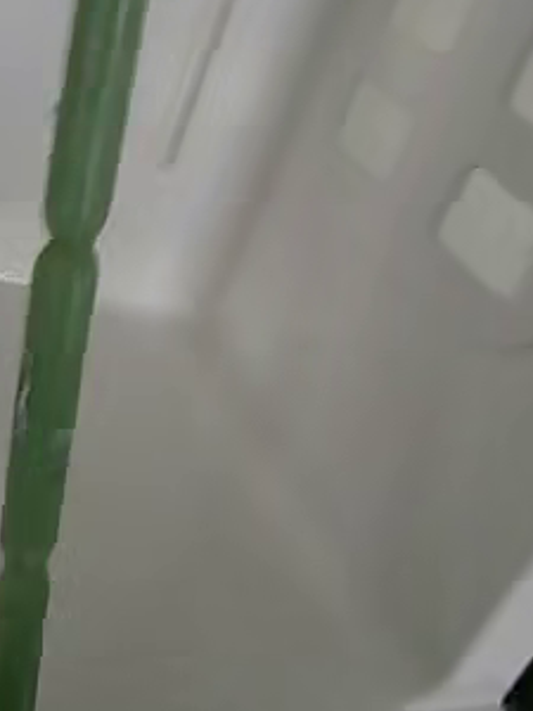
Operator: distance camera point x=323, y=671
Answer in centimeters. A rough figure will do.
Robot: ~15 cm
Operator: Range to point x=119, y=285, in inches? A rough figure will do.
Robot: ~8 in
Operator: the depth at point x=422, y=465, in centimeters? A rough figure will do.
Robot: ~16 cm
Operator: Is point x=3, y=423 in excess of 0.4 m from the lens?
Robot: no
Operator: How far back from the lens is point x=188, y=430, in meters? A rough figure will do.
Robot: ~0.19 m
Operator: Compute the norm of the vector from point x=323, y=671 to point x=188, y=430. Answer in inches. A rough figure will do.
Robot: ~2 in
